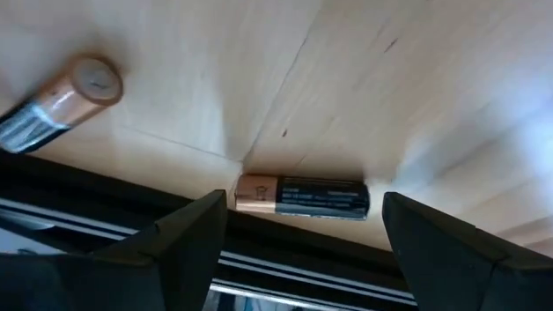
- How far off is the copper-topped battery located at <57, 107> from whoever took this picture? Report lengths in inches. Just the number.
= 2.8
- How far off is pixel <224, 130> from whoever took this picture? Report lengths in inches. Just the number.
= 3.7
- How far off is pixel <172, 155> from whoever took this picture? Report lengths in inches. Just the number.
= 4.2
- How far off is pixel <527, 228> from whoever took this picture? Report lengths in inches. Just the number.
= 4.7
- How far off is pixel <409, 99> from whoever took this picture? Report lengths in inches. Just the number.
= 2.9
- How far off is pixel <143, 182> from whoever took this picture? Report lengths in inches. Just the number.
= 5.0
